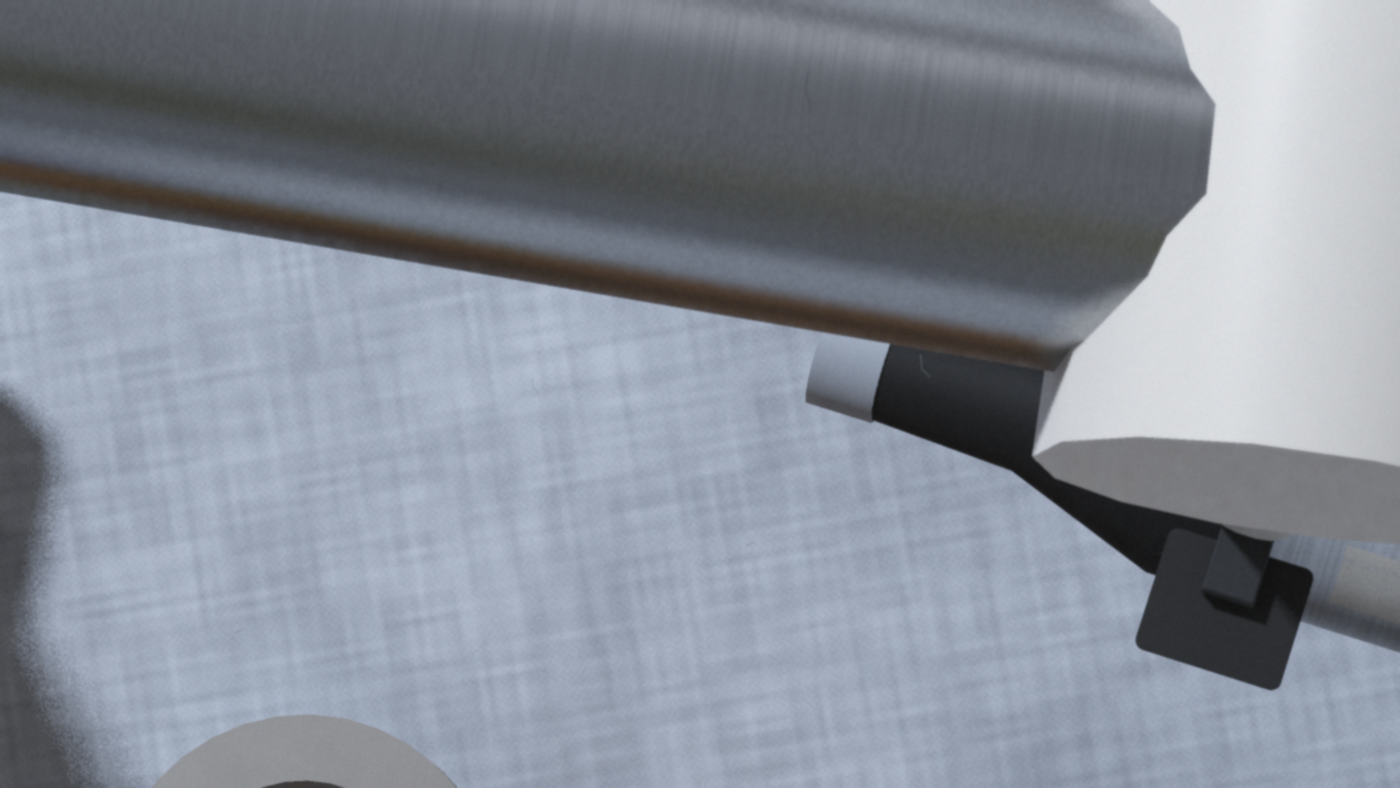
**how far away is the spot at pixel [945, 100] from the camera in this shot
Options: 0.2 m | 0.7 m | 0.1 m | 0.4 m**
0.7 m

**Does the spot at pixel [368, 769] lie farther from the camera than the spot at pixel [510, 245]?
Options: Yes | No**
Yes

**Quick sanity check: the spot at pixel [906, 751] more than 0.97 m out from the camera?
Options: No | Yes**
Yes

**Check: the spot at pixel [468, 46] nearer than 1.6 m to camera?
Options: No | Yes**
Yes

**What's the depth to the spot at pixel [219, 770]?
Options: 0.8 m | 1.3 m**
1.3 m

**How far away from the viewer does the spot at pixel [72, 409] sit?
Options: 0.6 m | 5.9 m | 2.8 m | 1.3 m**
1.3 m

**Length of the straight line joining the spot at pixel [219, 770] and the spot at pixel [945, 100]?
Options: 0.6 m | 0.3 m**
0.6 m

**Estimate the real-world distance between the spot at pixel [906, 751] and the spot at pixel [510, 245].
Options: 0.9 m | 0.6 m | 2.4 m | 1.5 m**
0.6 m

